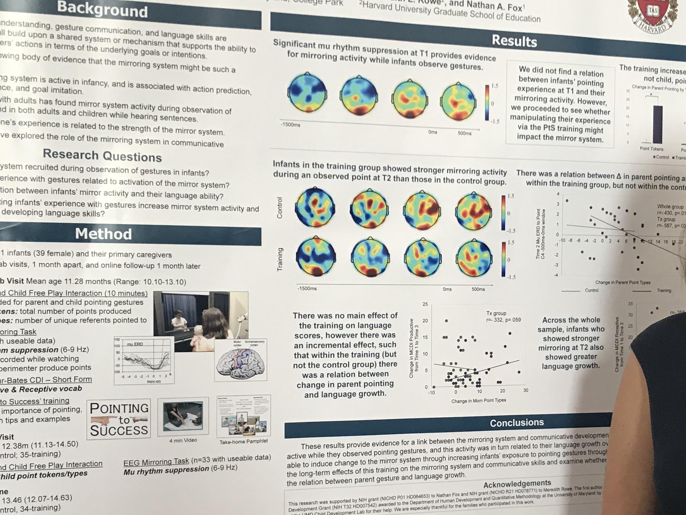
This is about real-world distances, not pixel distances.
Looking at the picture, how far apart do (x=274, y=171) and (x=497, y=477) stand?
519 mm

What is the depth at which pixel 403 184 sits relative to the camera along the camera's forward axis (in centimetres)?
111

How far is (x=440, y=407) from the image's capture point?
3.60 feet

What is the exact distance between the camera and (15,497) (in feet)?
3.26

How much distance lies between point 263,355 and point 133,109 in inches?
13.7

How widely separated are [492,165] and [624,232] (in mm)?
225

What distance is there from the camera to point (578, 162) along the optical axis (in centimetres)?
116

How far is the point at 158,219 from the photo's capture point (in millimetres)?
1043

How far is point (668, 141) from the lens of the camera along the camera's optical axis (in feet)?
3.88

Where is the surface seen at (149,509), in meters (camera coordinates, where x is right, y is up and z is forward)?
(-0.24, -0.32, 1.02)

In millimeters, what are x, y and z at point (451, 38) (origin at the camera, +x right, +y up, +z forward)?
(151, 298, 1133)

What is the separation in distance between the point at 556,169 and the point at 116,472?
28.2 inches

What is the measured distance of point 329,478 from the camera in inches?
41.8

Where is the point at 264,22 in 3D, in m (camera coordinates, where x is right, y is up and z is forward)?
(-0.10, 0.30, 1.09)

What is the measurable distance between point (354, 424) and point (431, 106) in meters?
0.44

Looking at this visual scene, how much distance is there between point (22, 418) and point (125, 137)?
365mm

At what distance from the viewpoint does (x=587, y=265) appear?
115cm

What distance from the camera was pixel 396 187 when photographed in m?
1.11
